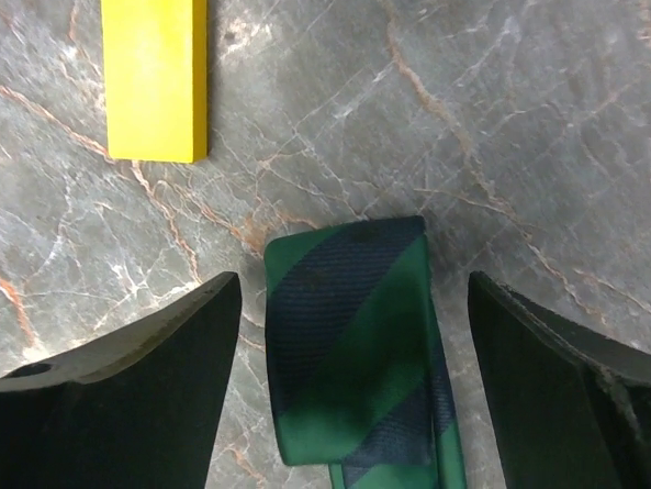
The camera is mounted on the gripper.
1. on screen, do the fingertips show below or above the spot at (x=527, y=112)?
below
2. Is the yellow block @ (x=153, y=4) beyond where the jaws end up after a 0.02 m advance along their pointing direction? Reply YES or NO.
YES
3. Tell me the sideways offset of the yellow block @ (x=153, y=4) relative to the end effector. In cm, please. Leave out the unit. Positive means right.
-5.4
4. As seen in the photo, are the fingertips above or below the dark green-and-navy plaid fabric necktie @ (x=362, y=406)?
above
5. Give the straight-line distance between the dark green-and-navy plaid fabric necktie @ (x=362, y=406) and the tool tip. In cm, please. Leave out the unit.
4.4
